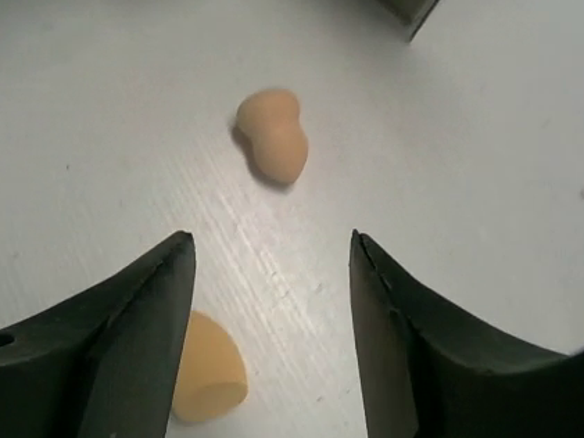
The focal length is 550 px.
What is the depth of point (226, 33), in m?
0.361
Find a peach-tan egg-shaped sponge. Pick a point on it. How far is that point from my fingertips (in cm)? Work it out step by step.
Where the fingertips would meet: at (271, 246), depth ≈ 14.9 cm
Peach-tan egg-shaped sponge: at (212, 377), depth ≈ 26.7 cm
Forward = object depth - fingertip depth = 26.7 - 14.9 = 11.8 cm
Right of the fingertips ≈ -3.4 cm
Down from the fingertips ≈ 7.8 cm
Straight-line distance = √(forward² + right² + down²) = √(11.8² + (-3.4)² + 7.8²) = 14.5 cm
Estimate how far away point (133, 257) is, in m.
0.309
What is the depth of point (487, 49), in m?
0.397
